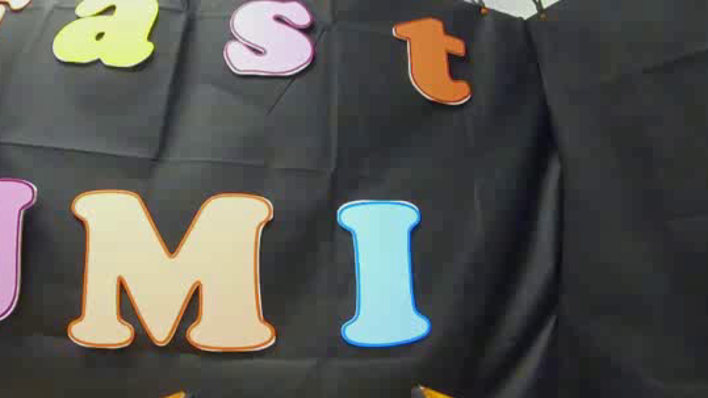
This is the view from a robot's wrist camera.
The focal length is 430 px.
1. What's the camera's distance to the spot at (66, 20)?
68.7 centimeters, roughly.
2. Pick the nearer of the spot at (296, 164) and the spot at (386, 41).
Going with the spot at (296, 164).
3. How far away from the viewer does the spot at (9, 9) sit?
Maybe 62.2 centimeters.
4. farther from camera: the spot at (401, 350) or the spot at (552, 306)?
My answer is the spot at (552, 306).
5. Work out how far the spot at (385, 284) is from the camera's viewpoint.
Depth: 78.0 centimeters.
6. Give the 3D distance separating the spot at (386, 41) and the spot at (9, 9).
Estimated: 96.2 centimeters.
